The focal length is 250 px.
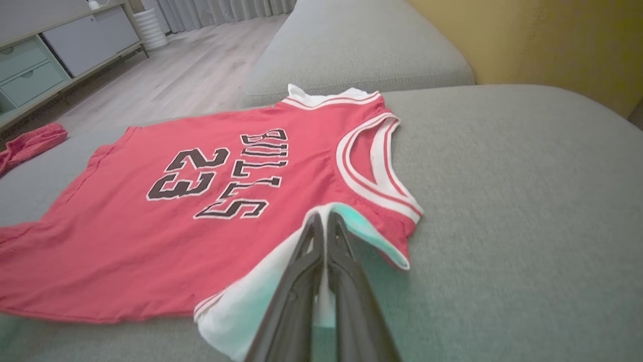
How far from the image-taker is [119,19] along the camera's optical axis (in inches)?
82.46

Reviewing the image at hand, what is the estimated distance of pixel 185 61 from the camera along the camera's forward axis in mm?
2128

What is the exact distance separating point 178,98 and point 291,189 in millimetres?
1666

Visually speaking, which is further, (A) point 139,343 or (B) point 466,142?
(B) point 466,142

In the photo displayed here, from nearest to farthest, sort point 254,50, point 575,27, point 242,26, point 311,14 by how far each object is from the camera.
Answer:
point 575,27 → point 311,14 → point 254,50 → point 242,26

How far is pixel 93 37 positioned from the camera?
186.1 centimetres

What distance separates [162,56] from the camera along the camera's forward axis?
7.832ft

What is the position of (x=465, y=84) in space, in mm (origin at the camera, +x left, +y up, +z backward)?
(-309, 252, -524)

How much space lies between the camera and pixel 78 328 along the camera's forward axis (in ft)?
0.627

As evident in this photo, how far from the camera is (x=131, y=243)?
0.228m

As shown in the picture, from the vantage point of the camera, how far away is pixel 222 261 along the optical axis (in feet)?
0.663

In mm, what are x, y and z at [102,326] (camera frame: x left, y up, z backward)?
(175, -100, -190)

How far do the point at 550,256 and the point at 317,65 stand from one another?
55.8cm

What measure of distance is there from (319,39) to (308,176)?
23.48 inches

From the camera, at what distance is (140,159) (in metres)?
0.333

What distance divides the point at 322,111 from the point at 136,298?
29.2 centimetres

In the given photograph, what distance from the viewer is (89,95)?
74.65 inches

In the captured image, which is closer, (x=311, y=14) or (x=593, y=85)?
(x=593, y=85)

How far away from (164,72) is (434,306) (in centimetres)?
252.7

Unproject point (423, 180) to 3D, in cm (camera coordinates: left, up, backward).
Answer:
(-9.8, 2.0, -23.7)

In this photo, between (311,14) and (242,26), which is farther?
(242,26)

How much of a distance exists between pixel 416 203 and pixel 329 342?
0.129 metres

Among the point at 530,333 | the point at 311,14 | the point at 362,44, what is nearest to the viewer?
the point at 530,333
